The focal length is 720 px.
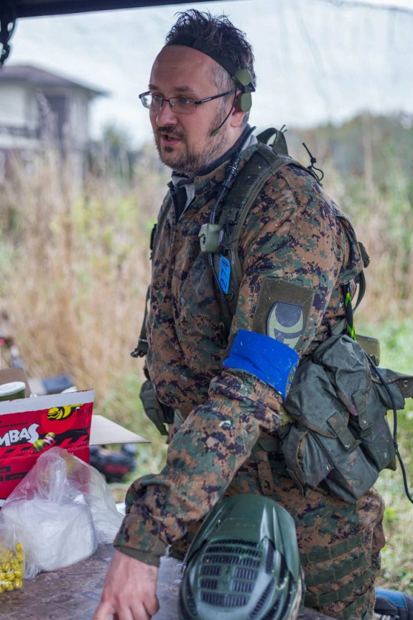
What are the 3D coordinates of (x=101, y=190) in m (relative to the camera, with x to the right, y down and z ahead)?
(-0.90, -1.03, 6.19)

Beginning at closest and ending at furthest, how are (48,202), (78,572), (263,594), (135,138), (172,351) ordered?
(263,594) < (78,572) < (172,351) < (48,202) < (135,138)

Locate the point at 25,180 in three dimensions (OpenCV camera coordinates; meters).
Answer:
(-1.48, -1.06, 5.86)

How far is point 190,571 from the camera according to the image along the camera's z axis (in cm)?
150

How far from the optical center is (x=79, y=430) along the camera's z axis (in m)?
2.15

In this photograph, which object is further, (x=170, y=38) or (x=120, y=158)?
(x=120, y=158)

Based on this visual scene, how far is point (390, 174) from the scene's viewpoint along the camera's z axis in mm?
7638

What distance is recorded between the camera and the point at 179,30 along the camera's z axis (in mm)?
2219

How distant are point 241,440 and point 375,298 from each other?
529cm

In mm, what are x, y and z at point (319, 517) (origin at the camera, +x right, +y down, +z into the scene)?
(328, 606, 2127)

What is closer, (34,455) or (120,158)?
(34,455)

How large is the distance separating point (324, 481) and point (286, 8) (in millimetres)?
11454

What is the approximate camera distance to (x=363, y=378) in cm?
214

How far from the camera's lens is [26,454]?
2063 mm

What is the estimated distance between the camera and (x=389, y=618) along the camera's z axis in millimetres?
2836

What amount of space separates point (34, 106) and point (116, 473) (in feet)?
65.1

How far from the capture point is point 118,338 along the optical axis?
576cm

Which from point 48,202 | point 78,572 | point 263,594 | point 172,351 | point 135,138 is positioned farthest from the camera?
point 135,138

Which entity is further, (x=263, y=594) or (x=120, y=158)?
(x=120, y=158)

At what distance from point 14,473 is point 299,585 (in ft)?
3.02

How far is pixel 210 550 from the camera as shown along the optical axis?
4.89ft

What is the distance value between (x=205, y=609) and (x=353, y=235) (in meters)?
1.18

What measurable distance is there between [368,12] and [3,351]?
26.8 ft
